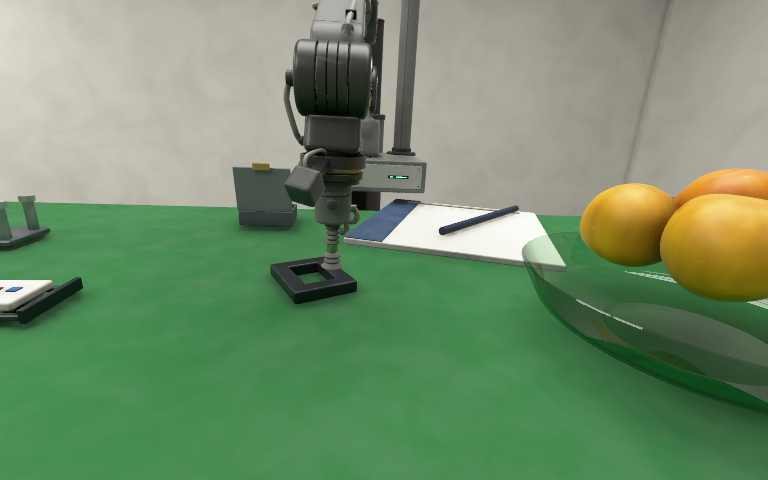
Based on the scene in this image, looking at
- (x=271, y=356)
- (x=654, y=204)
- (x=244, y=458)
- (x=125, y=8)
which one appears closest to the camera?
(x=244, y=458)

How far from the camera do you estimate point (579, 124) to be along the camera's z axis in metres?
3.442

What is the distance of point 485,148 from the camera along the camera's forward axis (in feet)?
11.208

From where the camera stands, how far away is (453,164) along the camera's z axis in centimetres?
342.9

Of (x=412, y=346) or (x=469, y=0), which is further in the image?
(x=469, y=0)

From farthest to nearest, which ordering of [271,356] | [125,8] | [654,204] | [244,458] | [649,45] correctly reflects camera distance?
[649,45], [125,8], [654,204], [271,356], [244,458]

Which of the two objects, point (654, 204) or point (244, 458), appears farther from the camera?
point (654, 204)

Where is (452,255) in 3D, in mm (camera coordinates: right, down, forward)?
(111, 25, 597)

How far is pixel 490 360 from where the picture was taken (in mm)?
332

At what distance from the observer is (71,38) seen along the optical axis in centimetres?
283.2

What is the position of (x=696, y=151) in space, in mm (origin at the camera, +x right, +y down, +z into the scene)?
(2497, -707, 2937)

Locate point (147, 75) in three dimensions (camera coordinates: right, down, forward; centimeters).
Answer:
(-190.4, -132.4, 295.8)

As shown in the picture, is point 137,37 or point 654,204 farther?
point 137,37

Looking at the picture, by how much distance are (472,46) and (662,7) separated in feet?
5.647

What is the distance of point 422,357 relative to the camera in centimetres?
33.2

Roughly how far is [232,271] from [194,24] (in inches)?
126.81

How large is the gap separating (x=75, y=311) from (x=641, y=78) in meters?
4.314

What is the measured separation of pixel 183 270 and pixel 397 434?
0.384 m

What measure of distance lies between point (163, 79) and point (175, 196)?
0.958 metres

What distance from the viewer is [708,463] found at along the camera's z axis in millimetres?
237

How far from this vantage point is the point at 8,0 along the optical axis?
2.723 m

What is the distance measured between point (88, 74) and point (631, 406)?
3926 mm

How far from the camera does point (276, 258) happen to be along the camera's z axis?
1.823 feet
